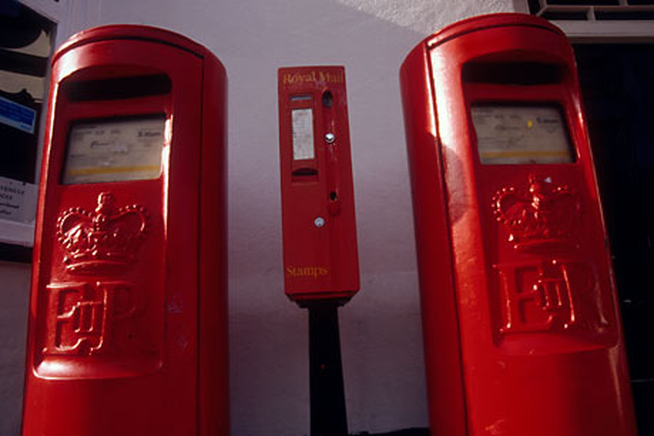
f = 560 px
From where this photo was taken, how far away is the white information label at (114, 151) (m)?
1.43 m
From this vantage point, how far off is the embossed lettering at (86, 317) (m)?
1.29 m
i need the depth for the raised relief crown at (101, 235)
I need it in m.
1.33 m
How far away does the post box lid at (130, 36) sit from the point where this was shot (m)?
1.45 m
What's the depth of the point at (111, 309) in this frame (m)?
1.29 m
